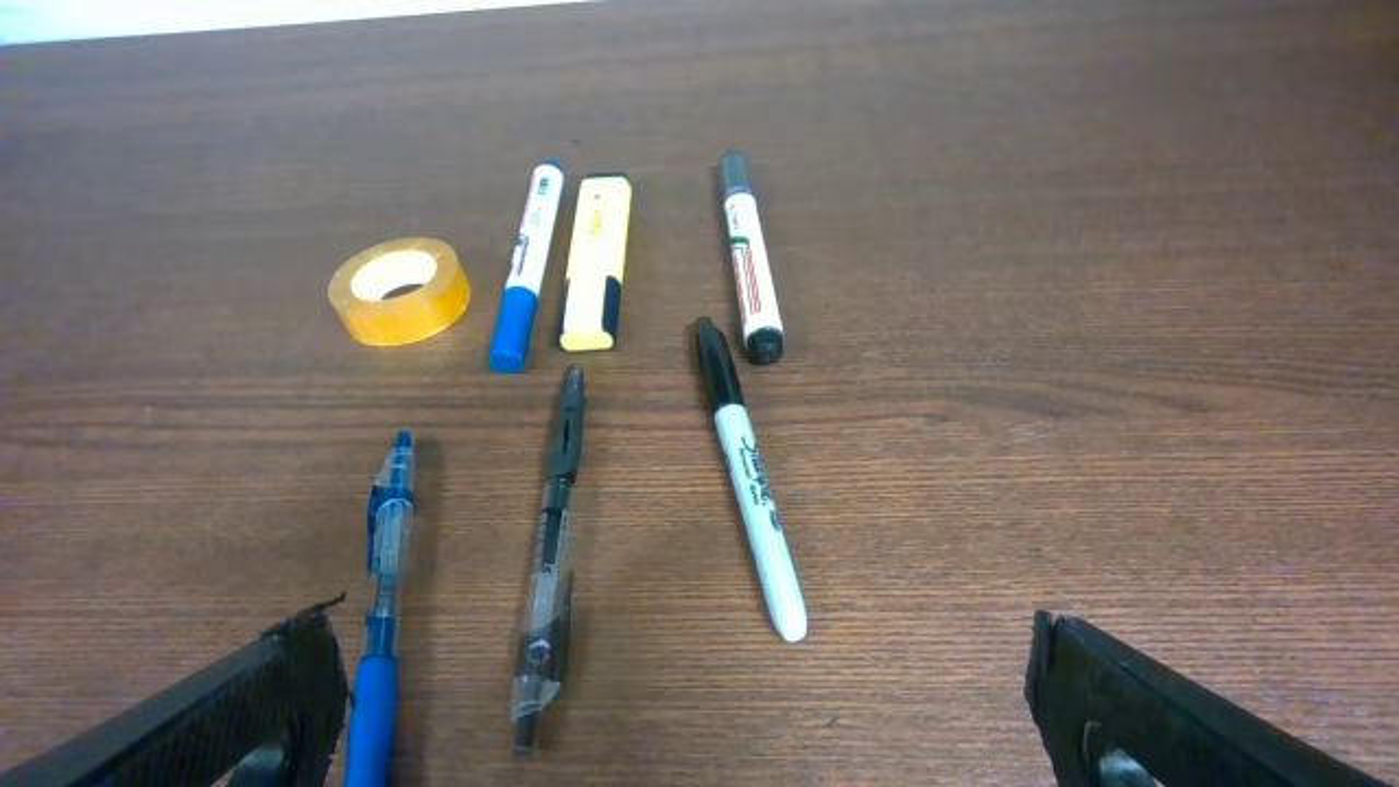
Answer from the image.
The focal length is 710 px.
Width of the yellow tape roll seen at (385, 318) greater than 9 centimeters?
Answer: No
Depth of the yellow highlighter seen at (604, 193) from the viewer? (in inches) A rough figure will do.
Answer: Approx. 14 inches
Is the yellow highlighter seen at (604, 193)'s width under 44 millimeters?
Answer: Yes
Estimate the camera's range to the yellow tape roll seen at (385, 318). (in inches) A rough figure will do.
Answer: Approx. 12 inches
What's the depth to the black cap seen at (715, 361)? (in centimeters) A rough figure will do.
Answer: Approx. 28 centimeters
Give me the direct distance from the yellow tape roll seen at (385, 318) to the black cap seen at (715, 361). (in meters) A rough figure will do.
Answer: Approx. 0.14 meters
